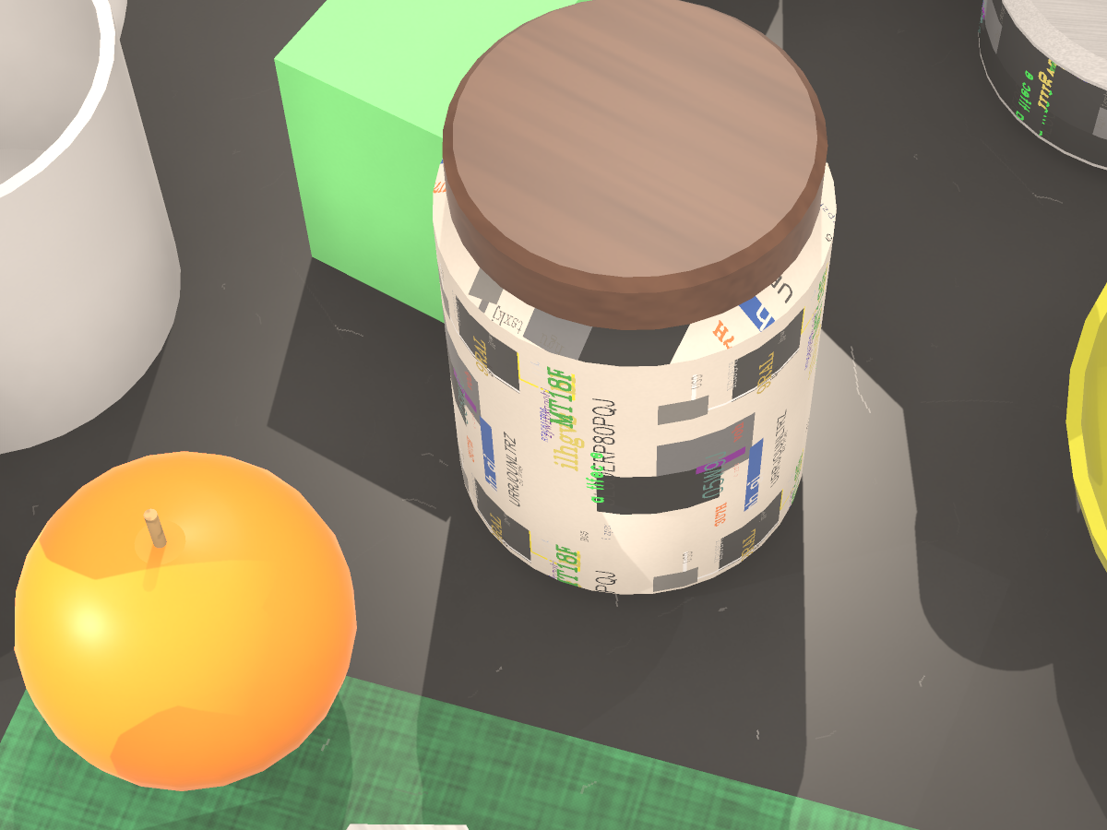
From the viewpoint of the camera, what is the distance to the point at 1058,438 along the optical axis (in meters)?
0.493

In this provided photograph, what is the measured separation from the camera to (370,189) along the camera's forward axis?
48.7cm

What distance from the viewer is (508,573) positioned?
18.82 inches

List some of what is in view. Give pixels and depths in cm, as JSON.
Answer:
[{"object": "jar", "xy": [633, 289], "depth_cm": 38.3}]

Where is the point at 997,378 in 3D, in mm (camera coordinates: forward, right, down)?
(502, 100, -8)

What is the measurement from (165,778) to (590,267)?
0.425ft

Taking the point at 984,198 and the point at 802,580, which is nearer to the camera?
the point at 802,580

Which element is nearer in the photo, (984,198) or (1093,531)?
(1093,531)

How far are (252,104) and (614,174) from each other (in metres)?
0.182

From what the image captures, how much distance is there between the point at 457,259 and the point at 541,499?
6.1cm

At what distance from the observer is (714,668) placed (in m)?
0.464

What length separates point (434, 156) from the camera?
1.516ft

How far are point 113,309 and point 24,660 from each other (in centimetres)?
9.3

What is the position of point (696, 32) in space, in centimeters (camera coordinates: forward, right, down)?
(41.3, 2.6, -7.1)

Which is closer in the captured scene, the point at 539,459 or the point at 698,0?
the point at 539,459

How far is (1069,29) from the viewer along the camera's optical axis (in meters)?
0.512

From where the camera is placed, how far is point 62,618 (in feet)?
1.351

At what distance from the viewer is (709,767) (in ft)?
1.483
